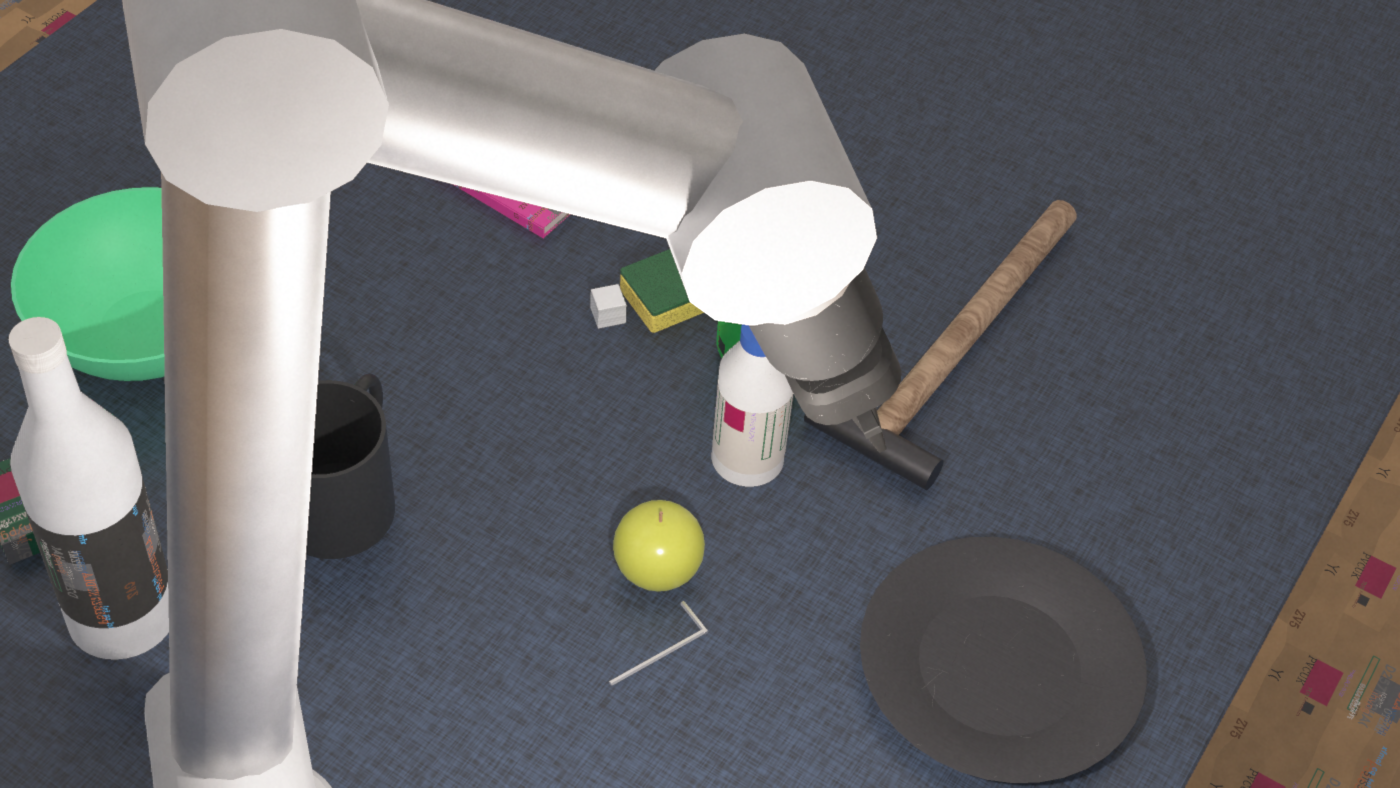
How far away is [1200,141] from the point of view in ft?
5.870

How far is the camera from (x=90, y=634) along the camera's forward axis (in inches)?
54.06

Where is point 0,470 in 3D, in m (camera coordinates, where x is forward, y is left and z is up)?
(1.461, 0.512, -0.056)

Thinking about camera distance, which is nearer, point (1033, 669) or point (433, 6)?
point (433, 6)

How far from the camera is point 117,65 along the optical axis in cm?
178.0

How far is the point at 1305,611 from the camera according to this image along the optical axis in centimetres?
251.3

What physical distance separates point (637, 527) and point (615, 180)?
1.922ft

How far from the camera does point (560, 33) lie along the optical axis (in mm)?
1838

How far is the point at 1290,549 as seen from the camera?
4.946ft

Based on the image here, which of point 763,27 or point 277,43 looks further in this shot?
point 763,27

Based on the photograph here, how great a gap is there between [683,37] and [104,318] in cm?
58.9

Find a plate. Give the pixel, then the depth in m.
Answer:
(1003, 659), 1.428 m

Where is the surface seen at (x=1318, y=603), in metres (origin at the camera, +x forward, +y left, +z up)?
(2.522, -0.781, -0.265)

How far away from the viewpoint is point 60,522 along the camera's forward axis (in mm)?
1269

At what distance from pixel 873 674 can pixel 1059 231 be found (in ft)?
1.547

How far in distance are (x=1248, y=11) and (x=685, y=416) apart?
745mm

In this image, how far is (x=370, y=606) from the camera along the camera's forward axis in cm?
143.4

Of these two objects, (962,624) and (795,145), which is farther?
(962,624)

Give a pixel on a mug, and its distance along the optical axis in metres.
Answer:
(358, 490), 1.408 metres
